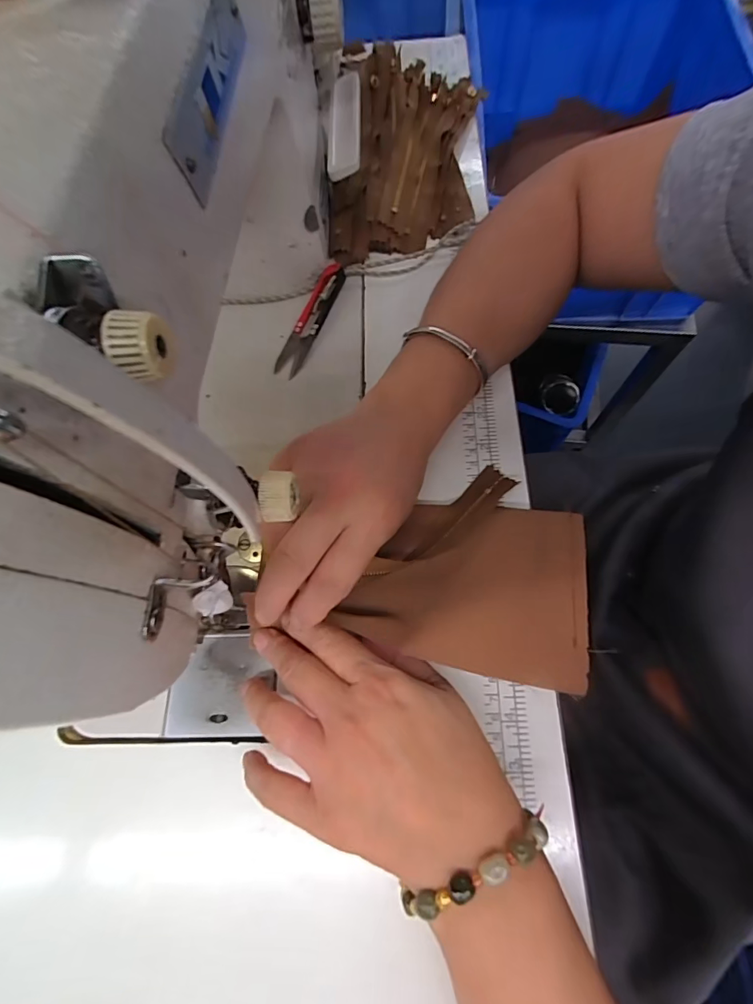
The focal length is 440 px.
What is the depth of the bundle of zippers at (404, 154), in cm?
40.2
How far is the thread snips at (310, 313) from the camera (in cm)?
35.3
